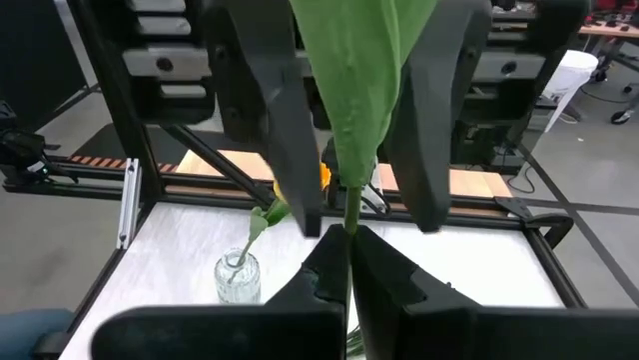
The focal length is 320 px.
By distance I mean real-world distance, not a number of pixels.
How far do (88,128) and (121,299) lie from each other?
7.812 ft

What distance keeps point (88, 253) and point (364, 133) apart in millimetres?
1825

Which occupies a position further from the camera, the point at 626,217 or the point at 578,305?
the point at 626,217

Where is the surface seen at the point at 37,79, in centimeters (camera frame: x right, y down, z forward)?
(-199.0, -71.5, 223.2)

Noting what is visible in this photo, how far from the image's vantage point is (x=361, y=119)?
79mm

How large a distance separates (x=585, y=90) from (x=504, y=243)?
4.083 metres

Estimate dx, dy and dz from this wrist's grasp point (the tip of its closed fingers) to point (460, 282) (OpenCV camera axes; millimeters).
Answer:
(220, 148, 421)

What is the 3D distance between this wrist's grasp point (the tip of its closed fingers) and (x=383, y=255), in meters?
0.030

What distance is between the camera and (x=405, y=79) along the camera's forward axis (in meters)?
0.098

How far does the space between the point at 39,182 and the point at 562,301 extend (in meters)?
0.954

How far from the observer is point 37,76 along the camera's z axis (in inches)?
87.81

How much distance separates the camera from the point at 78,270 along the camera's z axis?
4.674ft

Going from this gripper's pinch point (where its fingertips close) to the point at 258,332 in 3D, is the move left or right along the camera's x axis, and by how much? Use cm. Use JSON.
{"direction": "left", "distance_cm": 1.7}

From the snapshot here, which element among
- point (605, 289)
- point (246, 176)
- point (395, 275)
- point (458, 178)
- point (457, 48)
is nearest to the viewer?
point (395, 275)

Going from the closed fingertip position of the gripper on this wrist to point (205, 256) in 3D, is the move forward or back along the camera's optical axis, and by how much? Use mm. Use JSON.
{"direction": "forward", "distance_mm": 422}

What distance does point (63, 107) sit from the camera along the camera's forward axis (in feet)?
8.146

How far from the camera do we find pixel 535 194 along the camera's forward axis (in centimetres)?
208.0

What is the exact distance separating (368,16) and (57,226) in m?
2.050

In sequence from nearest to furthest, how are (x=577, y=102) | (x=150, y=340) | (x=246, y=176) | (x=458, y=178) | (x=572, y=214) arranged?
(x=150, y=340), (x=246, y=176), (x=458, y=178), (x=572, y=214), (x=577, y=102)

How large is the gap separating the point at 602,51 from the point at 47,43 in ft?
16.232

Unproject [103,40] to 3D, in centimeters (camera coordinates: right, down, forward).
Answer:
(-7.9, -5.1, 11.6)

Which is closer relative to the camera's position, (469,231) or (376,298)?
(376,298)

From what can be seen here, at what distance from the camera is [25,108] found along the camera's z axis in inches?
84.43

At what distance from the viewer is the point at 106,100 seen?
47.7cm

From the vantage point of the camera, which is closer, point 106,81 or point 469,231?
point 106,81

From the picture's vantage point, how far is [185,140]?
521mm

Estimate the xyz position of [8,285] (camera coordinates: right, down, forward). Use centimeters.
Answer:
(-132.6, 44.0, 135.3)
